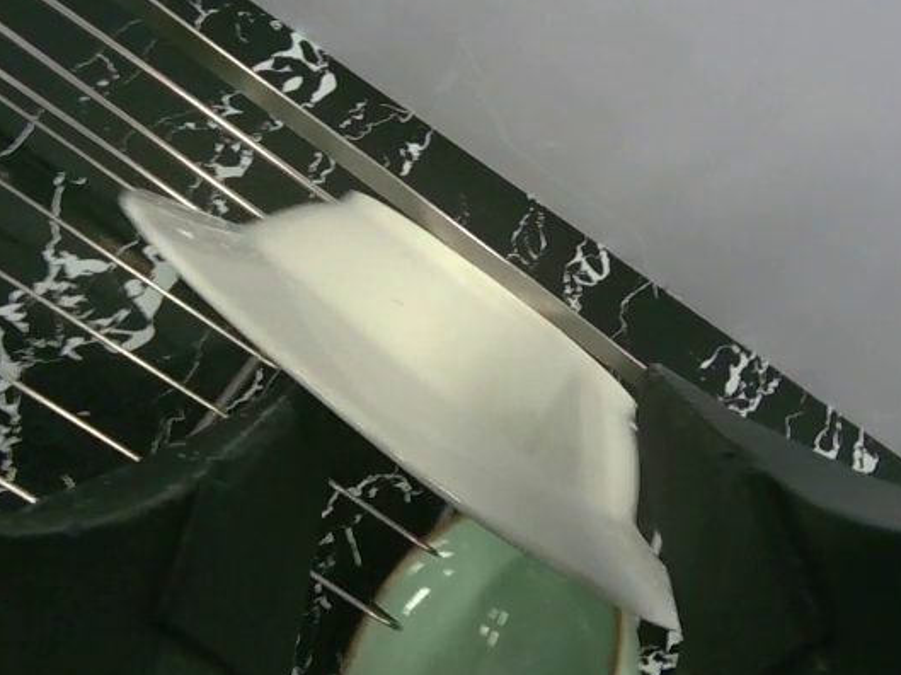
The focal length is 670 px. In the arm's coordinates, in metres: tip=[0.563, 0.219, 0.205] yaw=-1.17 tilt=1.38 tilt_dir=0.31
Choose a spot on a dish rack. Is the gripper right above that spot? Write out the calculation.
Dish rack: pixel (36, 111)
Where the gripper would land: (303, 515)
Offset right in the picture ~ -0.149 m
Offset up in the picture ~ 0.171 m
Picture right, in the arm's axes = (cos(yaw), sin(yaw)) = (cos(-1.17), sin(-1.17)) = (0.390, -0.921)
Picture up, in the arm's axes = (-sin(yaw), cos(yaw)) = (0.921, 0.390)
Move = offset right * picture right + offset up * picture up = -0.149 * (0.390, -0.921) + 0.171 * (0.921, 0.390) = (0.099, 0.204) m
Goal = tip + move = (0.563, 0.219) + (0.099, 0.204) = (0.662, 0.423) m
Length of the move = sqrt(0.099**2 + 0.204**2) = 0.227 m
Lined up (within 0.02 m)? 0.227 >= 0.02, so no
